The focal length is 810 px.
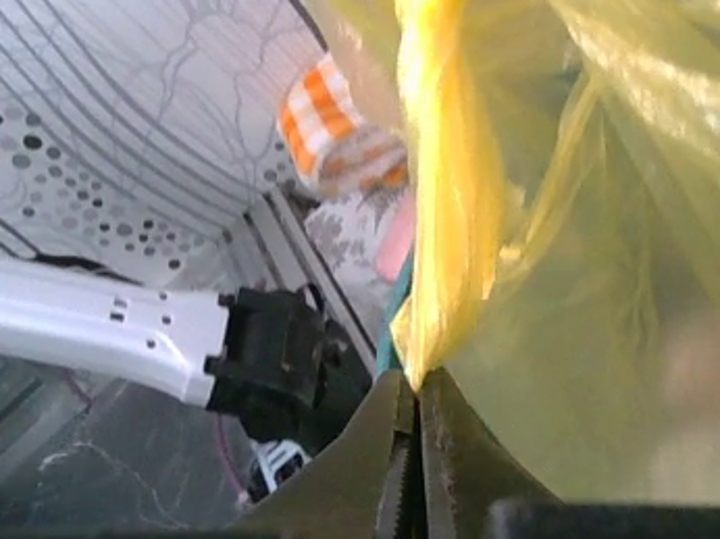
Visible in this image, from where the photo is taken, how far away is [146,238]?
0.881m

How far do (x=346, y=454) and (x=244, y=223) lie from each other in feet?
2.625

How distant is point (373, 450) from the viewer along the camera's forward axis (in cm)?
10.1

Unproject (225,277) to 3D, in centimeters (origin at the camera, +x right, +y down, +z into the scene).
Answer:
(-13.9, 0.9, 85.5)

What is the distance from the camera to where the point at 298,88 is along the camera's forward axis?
786 millimetres

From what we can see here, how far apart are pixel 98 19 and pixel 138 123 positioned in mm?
108

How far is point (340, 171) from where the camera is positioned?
0.722 metres

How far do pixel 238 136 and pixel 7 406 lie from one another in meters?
0.442

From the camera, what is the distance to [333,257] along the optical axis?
777 millimetres

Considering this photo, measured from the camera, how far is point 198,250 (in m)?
0.912

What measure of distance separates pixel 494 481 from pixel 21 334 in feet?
1.447

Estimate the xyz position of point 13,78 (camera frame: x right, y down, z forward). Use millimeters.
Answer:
(-305, -169, 733)

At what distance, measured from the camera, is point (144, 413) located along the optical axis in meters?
0.809

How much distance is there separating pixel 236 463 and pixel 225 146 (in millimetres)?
334

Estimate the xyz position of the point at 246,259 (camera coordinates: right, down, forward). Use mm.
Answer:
(-117, -11, 851)

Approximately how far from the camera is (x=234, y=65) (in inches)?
31.65

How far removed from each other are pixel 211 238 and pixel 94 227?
125mm

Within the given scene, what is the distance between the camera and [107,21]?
734 mm
